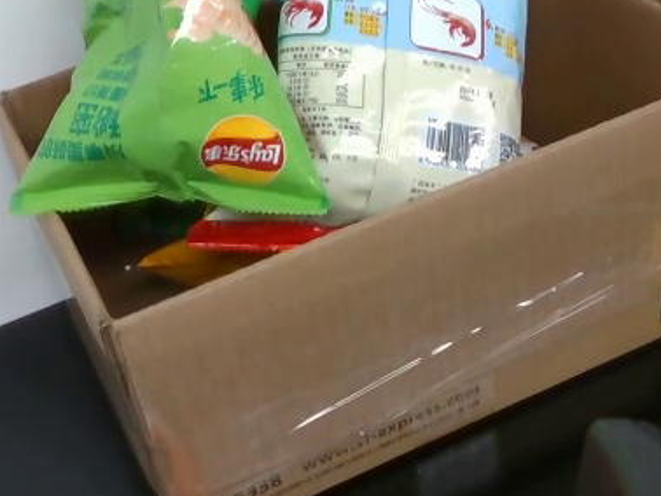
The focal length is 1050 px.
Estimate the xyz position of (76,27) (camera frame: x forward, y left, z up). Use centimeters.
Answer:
(55.3, 13.5, 11.8)

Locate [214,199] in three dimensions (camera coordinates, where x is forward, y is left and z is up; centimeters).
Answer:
(44.0, 4.9, 2.0)

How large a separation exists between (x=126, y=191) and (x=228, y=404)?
99 millimetres

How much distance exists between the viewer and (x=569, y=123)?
64.6cm

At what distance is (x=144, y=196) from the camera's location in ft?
1.456

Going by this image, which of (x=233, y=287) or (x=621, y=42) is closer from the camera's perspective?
(x=233, y=287)

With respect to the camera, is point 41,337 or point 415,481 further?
point 41,337

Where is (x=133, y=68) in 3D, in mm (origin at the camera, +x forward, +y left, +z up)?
(423, 80, 73)

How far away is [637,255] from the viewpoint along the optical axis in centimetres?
51.4

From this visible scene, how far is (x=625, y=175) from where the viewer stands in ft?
1.566

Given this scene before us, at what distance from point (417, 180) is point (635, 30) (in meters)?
0.173

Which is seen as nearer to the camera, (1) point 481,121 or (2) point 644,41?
(1) point 481,121

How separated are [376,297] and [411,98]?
92 millimetres

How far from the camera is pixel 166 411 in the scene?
422mm

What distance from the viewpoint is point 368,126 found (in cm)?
46.3

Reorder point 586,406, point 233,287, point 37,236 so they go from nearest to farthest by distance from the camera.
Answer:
point 233,287 → point 586,406 → point 37,236

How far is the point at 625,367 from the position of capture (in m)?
0.558

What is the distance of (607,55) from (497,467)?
23.4cm

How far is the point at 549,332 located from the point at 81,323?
9.81 inches

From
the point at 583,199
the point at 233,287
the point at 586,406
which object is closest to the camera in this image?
the point at 233,287

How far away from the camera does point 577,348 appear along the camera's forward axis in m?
0.536

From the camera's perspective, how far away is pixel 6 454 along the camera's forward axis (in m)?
0.554

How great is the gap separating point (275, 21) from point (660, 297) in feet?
0.770
